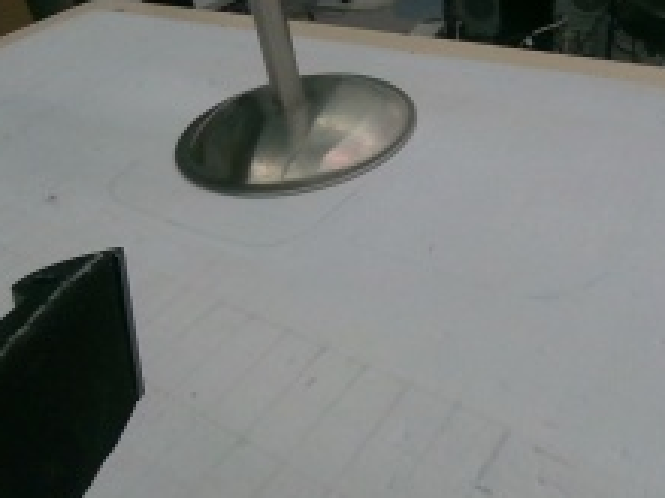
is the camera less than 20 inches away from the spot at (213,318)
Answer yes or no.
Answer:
yes
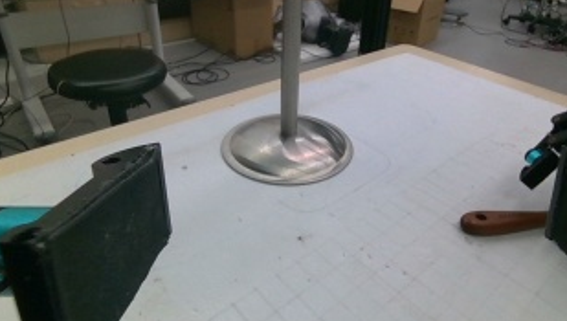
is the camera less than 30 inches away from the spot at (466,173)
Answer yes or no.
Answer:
yes
